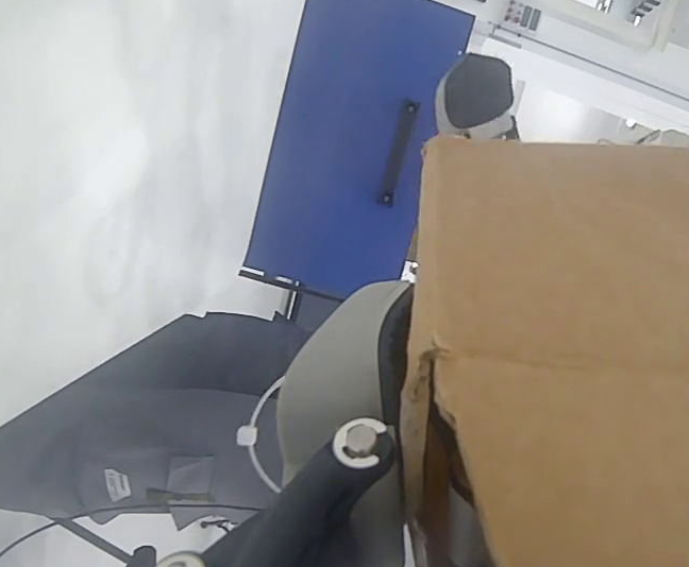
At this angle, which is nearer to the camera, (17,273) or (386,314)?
(386,314)

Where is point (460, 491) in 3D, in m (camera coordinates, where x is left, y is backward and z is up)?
(-0.020, -0.083, -0.035)

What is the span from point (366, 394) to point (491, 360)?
41mm

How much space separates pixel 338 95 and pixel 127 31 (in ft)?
1.358

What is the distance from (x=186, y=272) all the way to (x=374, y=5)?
42.3 cm

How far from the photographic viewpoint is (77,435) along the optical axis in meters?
0.808

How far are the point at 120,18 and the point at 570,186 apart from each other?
0.786 feet

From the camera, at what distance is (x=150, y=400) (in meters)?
0.827

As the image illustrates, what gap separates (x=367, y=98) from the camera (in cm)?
66.9

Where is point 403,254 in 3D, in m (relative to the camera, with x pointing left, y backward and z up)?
(-0.084, -0.724, 0.041)

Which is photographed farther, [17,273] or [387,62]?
[387,62]

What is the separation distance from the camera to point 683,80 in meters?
5.072

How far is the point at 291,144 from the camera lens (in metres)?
0.654

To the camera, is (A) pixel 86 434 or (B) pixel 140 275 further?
(A) pixel 86 434

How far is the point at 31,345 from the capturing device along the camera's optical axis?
0.263m

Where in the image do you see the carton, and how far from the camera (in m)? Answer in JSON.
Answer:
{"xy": [682, 431], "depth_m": 0.070}

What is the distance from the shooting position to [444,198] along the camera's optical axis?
11.8 cm

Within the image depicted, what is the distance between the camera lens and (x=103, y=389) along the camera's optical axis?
0.856 meters
